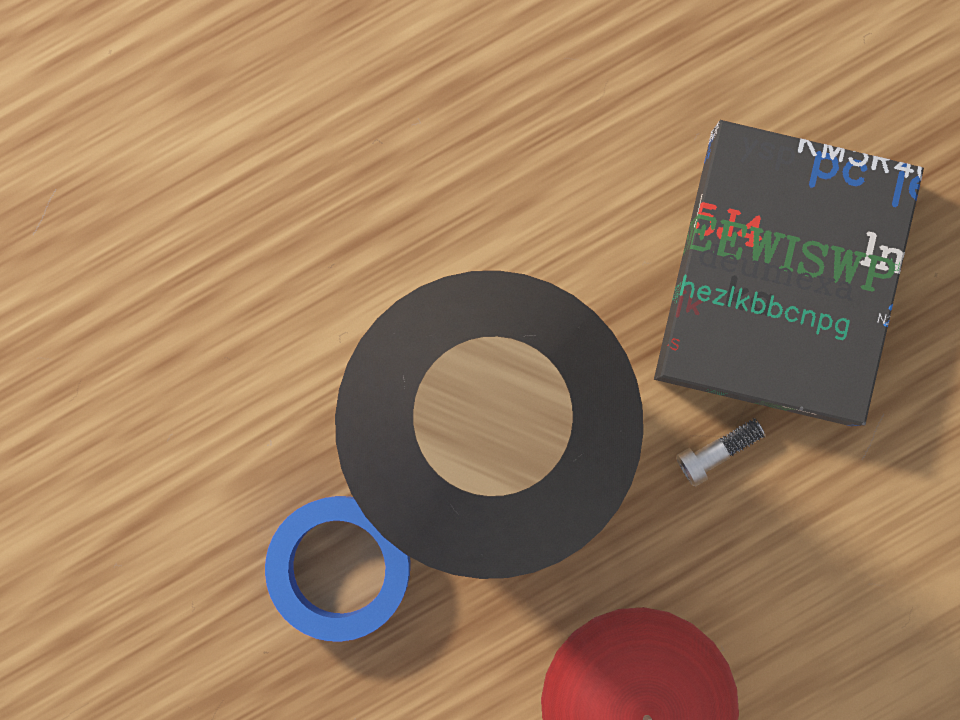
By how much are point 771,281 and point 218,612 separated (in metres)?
0.22

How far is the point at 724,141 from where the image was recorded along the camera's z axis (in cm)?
65.2

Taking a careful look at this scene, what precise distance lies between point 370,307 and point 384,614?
10.4cm

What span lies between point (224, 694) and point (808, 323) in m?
0.23

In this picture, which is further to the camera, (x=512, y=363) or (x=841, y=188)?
(x=841, y=188)

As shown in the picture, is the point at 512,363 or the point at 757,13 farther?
the point at 757,13

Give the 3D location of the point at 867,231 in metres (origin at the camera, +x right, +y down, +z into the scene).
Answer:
(0.127, -0.042, 0.651)

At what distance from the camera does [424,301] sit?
479 millimetres

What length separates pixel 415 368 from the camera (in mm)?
449

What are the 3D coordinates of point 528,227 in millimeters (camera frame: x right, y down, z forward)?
(17, -45, 678)

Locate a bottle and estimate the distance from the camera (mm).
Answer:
(489, 424), 374 mm

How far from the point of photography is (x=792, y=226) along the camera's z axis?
2.136 feet

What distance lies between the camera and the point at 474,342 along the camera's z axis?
0.37 metres

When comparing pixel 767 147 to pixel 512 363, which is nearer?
pixel 512 363

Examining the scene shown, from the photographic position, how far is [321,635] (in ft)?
2.14

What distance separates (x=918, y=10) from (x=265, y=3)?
0.22 metres

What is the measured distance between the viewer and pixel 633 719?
612 millimetres

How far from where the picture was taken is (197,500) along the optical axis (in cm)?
67.3
